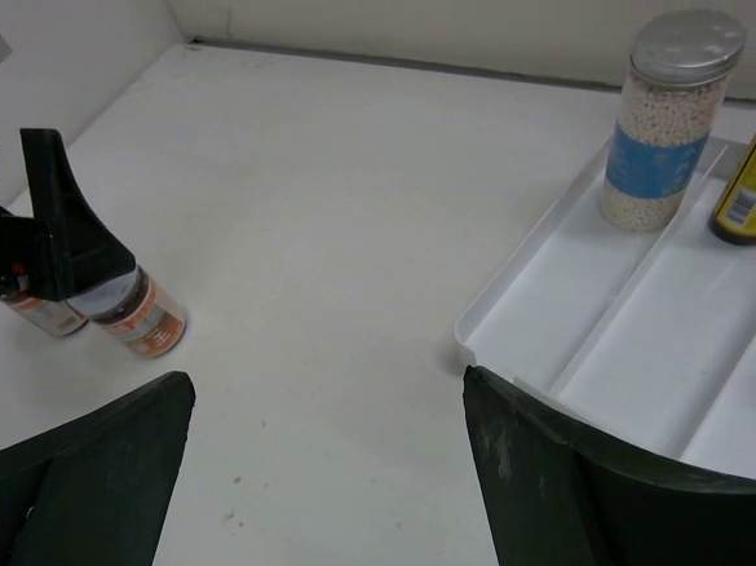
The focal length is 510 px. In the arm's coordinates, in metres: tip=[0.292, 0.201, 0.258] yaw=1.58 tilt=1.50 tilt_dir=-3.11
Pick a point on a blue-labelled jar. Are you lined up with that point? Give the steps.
Blue-labelled jar: at (685, 57)
Where the gripper would land, going straight down: (432, 546)
Error right in the image ~ 0.192 m
Error up in the image ~ 0.220 m
Image right, in the arm's axes = (cos(yaw), sin(yaw)) = (cos(1.58), sin(1.58)) = (-0.009, 1.000)
Image up, in the arm's axes = (-sin(yaw), cos(yaw)) = (-1.000, -0.009)
Move = error right * image right + error up * image up = 0.192 * (-0.009, 1.000) + 0.220 * (-1.000, -0.009) = (-0.222, 0.190) m
Goal = tip + move = (0.292, 0.201) + (-0.222, 0.190) = (0.070, 0.391) m
Length of the move = sqrt((-0.222)**2 + 0.190**2) = 0.292 m
Lined up (within 0.02 m)? 0.292 >= 0.02, so no
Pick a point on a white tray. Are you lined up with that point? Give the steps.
White tray: at (628, 328)
Where the gripper would land, going straight down: (432, 546)
Error right in the image ~ 0.159 m
Error up in the image ~ 0.137 m
Image right, in the arm's axes = (cos(yaw), sin(yaw)) = (cos(1.58), sin(1.58)) = (-0.009, 1.000)
Image up, in the arm's axes = (-sin(yaw), cos(yaw)) = (-1.000, -0.009)
Move = error right * image right + error up * image up = 0.159 * (-0.009, 1.000) + 0.137 * (-1.000, -0.009) = (-0.138, 0.158) m
Goal = tip + move = (0.292, 0.201) + (-0.138, 0.158) = (0.154, 0.359) m
Length of the move = sqrt((-0.138)**2 + 0.158**2) = 0.210 m
Lined up (within 0.02 m)? 0.210 >= 0.02, so no
